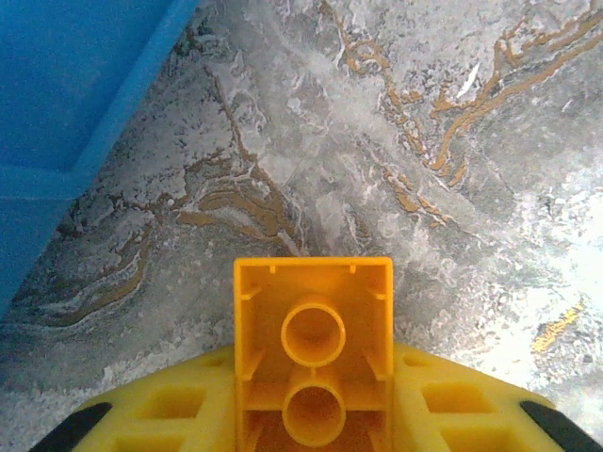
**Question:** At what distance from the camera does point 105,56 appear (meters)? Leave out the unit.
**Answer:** 0.067

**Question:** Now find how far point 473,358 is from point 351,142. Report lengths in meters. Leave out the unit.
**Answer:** 0.064

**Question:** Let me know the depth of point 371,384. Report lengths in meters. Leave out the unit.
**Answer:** 0.081

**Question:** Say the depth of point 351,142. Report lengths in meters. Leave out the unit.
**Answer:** 0.097

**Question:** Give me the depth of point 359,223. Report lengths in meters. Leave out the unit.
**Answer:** 0.096

